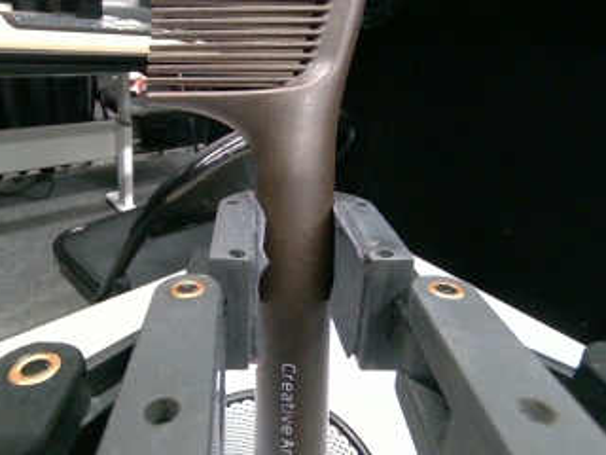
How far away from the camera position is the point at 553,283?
1.002 meters

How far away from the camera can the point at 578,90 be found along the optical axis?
903mm

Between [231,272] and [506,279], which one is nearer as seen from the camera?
[231,272]

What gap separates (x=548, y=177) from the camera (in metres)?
0.972

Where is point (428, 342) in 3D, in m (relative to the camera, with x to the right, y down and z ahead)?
(0.020, 0.018, 0.067)

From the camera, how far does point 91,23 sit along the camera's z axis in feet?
3.792

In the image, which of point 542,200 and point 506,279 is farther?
point 506,279

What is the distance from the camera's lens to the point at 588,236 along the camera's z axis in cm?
93.9

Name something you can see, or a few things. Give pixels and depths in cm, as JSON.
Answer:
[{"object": "cup", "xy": [243, 423], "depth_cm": 17.8}, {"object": "comb", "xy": [294, 190], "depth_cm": 9.6}]

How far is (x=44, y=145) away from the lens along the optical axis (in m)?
1.390

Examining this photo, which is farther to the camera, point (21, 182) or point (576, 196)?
point (21, 182)

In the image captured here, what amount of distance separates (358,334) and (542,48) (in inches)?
42.17

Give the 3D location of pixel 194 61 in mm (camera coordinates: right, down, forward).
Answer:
(-25, -37, 90)

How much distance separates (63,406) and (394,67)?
1281 mm

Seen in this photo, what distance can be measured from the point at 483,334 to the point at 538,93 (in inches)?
41.88

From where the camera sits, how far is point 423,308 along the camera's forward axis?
70mm

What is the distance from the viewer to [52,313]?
116.1 cm

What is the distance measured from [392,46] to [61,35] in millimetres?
891
